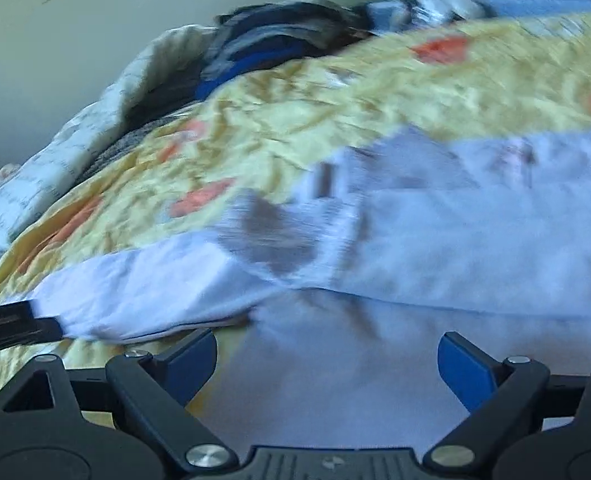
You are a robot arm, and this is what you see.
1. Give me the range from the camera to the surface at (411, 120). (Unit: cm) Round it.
38 centimeters.
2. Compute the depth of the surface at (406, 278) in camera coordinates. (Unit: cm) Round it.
21 centimeters.
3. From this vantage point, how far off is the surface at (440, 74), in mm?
439 millimeters.
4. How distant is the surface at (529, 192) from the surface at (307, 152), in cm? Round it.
22 centimeters.
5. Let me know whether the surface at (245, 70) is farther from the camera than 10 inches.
Yes.
